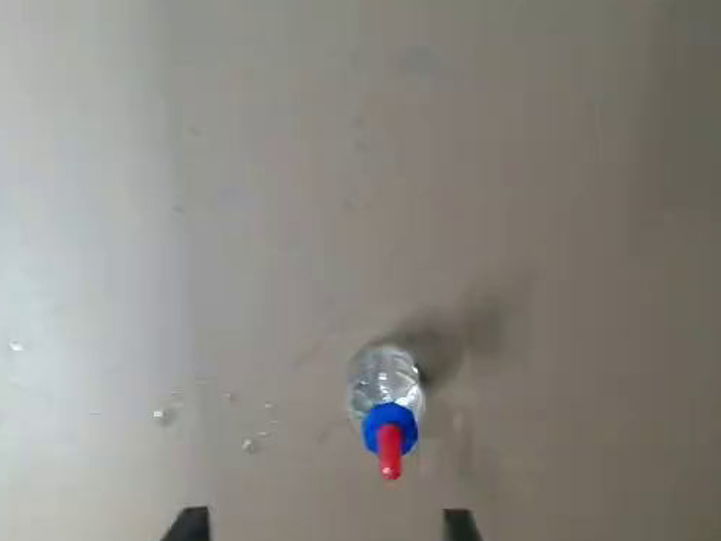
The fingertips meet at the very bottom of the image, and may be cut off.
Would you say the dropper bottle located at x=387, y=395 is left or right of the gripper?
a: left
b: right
b
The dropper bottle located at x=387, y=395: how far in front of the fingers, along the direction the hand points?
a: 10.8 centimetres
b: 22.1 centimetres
b
